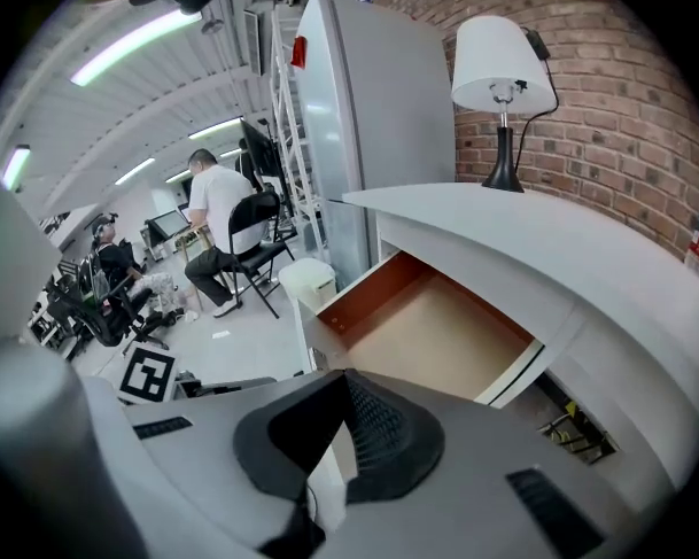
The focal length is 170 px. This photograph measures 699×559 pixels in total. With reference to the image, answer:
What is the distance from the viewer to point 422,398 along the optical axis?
0.206 ft

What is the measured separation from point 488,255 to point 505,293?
0.125 ft

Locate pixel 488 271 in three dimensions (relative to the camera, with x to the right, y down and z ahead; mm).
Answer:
(133, -9, 142)

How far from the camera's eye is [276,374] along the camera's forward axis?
0.787 meters

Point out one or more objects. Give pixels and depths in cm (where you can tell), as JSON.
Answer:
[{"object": "seated person", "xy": [225, 208], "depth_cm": 84.9}, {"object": "open drawer", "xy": [436, 324]}]

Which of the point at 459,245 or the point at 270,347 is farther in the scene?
the point at 270,347

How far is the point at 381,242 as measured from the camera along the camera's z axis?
0.333m

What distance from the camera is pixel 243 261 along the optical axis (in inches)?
40.41

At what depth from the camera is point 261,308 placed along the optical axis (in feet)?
4.048

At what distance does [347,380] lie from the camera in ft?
0.296

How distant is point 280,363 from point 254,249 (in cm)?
77.8

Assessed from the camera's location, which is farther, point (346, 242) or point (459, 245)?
point (346, 242)

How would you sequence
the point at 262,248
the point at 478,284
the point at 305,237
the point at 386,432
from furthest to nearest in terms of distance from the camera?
the point at 305,237 → the point at 262,248 → the point at 478,284 → the point at 386,432

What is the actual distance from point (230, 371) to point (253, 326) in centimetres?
34.3

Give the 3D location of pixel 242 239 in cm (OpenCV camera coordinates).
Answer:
(-66.7, -25.6, 98.1)

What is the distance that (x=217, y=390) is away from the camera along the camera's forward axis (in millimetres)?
140

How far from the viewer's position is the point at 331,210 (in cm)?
78.1

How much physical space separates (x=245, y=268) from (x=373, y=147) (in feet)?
3.081
